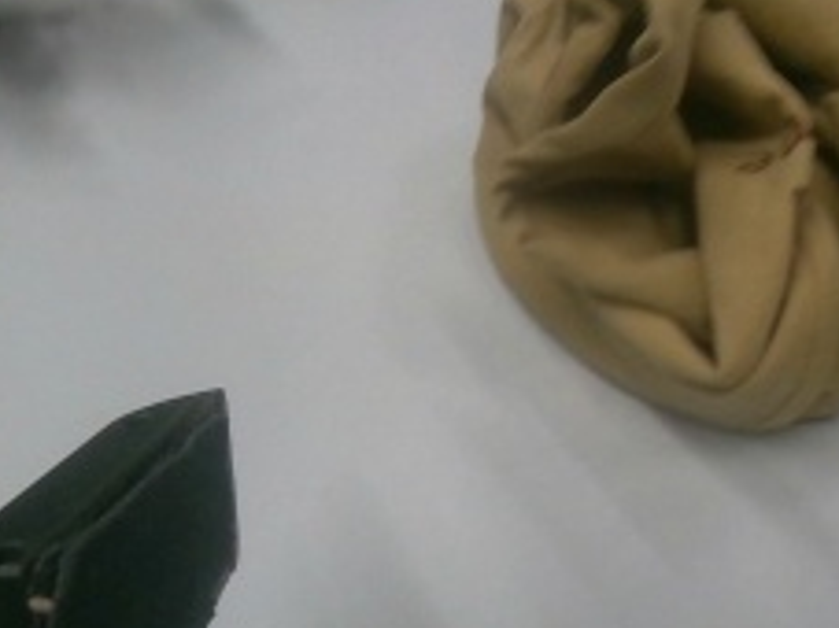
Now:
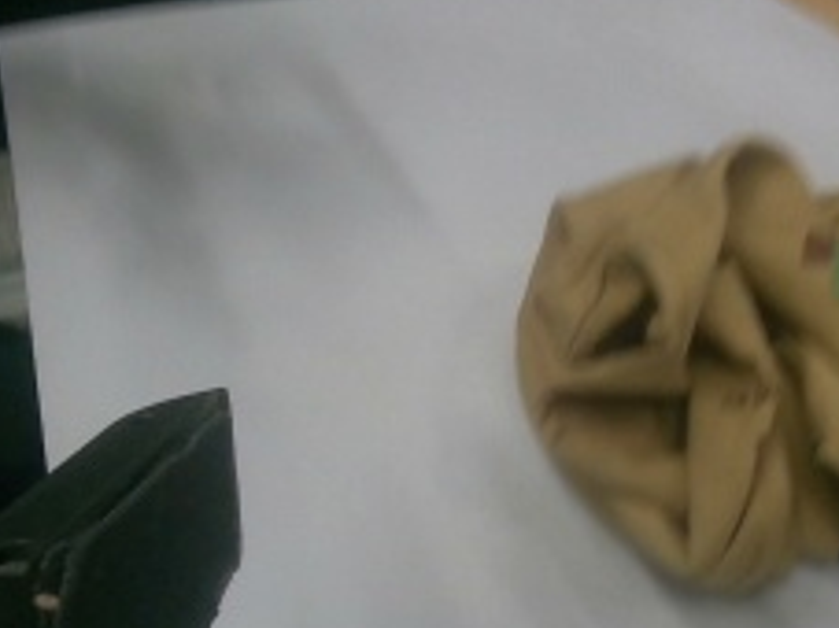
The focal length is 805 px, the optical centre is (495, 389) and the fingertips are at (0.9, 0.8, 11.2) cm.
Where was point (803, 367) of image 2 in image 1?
out of view
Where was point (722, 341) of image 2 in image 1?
[728, 85]
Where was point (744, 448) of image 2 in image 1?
[777, 209]
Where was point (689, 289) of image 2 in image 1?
out of view
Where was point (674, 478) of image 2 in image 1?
[687, 275]
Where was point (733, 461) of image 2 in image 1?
[764, 229]
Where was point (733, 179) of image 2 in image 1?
out of view
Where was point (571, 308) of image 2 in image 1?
[529, 84]
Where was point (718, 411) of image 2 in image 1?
[735, 178]
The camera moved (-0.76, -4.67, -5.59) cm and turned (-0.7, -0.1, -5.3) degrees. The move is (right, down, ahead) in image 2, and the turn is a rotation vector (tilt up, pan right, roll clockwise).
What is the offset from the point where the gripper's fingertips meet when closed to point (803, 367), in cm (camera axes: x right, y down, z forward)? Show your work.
Same point in image 1: out of view, so can't triangulate
Depth ≈ 22.0 cm
Right of the camera = (x - centre x) * depth / focal length = (803 - 495) * 22.0 / 805 = 8.4 cm
Down from the camera = (y - centre y) * depth / focal length = (367 - 389) * 22.0 / 805 = -0.6 cm
From the fingertips = (right, down, depth) - fingertips = (8.4, -0.6, 22.0) - (0.9, 0.8, 11.2) = (7.5, -1.4, 10.8) cm
Between the fingers? no
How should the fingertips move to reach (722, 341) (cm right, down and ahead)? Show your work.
Same point in image 1: (728, 85)
Lens distortion: small
Corrected for the turn = (728, 85) rotated by (0.7, 0.1, 5.3) degrees = (758, 97)
Disparity in y = 97 - 341 = -244 px
Pixels from centre = 97 - 389 = -292 px
Depth = (focal length * move down - pixels from centre * move ahead) / disparity = (805 * (-4.67) - (-292) * (-5.59)) / (-244) = (-3759.35 - 1632.28) / (-244) = -5391.63 / (-244) = 22.1 cm
Right of the camera = (x - centre x) * depth / focal length = (722 - 495) * 22.1 / 805 = 6.2 cm
Down from the camera = (y - centre y) * depth / focal length = (341 - 389) * 22.1 / 805 = -1.3 cm
From the fingertips = (right, down, depth) - fingertips = (6.2, -1.3, 22.1) - (0.9, 0.8, 11.2) = (5.3, -2.1, 10.9) cm
Between the fingers? no
